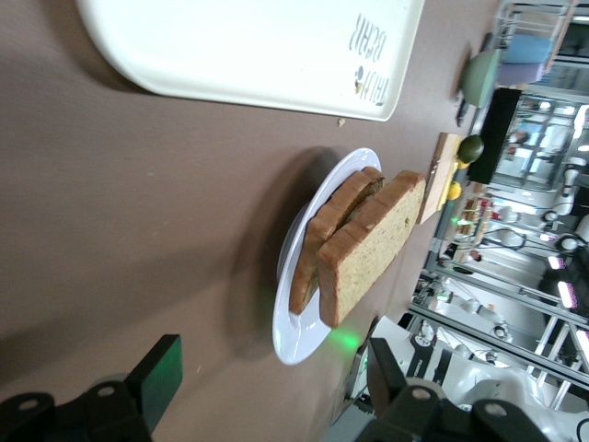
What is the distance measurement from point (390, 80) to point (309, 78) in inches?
7.57

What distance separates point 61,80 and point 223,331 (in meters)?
0.205

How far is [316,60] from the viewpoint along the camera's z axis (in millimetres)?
268

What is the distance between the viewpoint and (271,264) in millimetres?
314

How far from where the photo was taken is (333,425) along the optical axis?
2.762ft

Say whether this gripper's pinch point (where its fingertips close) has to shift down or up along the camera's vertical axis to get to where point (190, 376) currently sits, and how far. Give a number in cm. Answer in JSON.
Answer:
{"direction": "down", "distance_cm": 4.8}

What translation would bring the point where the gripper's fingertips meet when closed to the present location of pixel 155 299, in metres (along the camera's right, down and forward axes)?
(-0.072, -0.019, 0.042)

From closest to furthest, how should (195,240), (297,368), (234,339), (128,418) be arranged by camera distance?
(128,418), (195,240), (234,339), (297,368)

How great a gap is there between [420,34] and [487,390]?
0.739 m

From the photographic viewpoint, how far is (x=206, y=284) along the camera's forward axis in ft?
0.798

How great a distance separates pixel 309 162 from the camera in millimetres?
316

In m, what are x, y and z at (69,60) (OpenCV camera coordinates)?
(-0.084, -0.060, 0.130)

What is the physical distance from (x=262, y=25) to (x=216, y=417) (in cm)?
31.2

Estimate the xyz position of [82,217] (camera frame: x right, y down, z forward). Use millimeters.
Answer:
(-93, -3, 153)

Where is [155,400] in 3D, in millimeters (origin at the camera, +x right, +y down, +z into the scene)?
(-50, 61, 124)

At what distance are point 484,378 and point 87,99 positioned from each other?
912 millimetres

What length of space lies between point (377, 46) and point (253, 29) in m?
0.201

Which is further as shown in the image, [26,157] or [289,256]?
[289,256]

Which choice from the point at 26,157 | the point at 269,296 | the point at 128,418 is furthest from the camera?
the point at 269,296

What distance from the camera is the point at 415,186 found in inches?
12.36

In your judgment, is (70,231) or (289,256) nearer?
(70,231)

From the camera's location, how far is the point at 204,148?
0.202 meters

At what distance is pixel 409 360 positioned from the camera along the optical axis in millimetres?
819

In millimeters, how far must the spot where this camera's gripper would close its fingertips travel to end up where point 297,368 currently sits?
332

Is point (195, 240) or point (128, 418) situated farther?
point (195, 240)

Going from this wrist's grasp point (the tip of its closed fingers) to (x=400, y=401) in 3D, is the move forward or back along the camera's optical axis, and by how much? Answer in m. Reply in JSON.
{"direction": "back", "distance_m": 0.060}

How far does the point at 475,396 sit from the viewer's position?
0.787 m
